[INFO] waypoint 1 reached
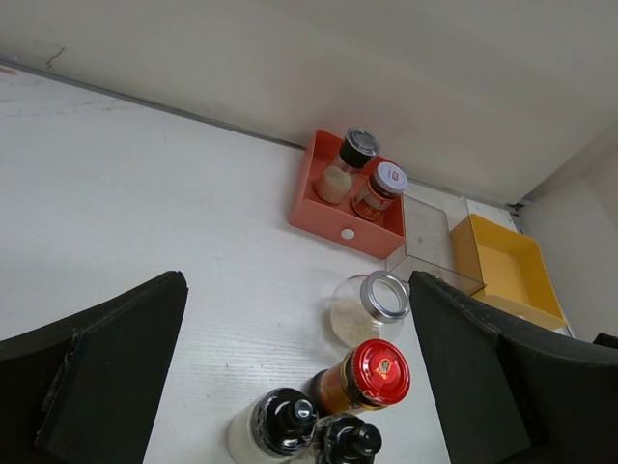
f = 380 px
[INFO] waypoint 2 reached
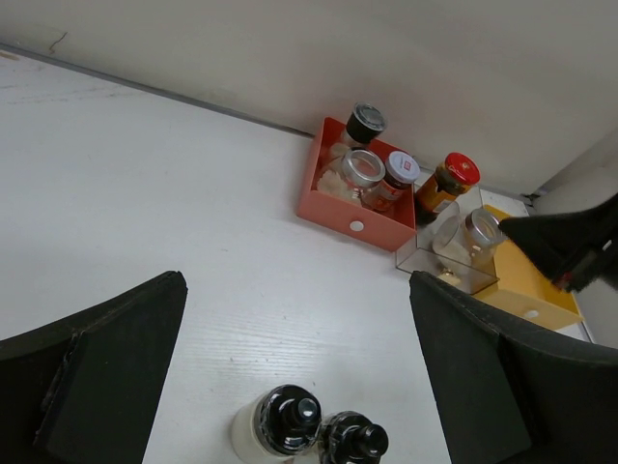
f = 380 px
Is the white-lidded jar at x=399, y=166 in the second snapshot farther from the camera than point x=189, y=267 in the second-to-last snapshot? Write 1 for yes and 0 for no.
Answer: 1
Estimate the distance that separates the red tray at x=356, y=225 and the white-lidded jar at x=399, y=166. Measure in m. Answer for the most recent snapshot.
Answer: 0.122
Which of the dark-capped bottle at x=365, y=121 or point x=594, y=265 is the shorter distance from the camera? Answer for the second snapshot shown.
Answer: point x=594, y=265
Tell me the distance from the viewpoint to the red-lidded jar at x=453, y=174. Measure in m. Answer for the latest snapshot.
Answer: 0.596
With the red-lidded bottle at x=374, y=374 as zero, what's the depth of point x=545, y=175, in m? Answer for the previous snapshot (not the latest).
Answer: 0.523
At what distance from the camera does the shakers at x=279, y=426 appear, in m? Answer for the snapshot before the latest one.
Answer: 0.324
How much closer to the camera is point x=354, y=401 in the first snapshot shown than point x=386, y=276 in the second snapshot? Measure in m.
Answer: 0.228
